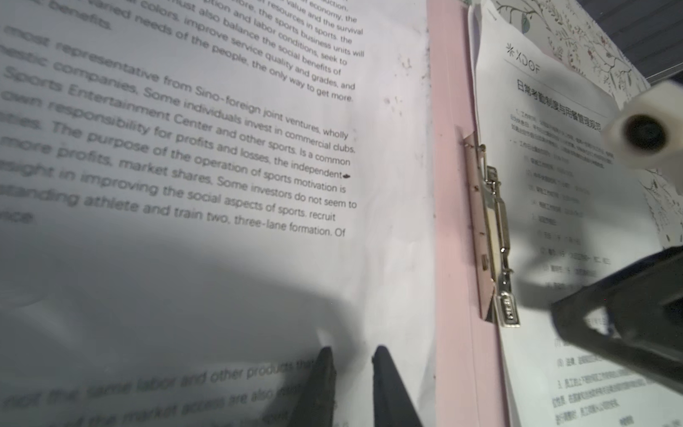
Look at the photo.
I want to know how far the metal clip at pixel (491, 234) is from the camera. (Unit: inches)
Estimated at 5.8 inches.
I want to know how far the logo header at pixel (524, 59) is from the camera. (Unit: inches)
Estimated at 8.7 inches.
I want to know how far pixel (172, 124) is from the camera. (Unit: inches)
Estimated at 3.6 inches.
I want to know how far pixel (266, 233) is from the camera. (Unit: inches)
Estimated at 3.9 inches.
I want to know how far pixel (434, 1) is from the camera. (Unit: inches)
Estimated at 7.1 inches.
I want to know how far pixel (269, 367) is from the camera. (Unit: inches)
Estimated at 3.6 inches.
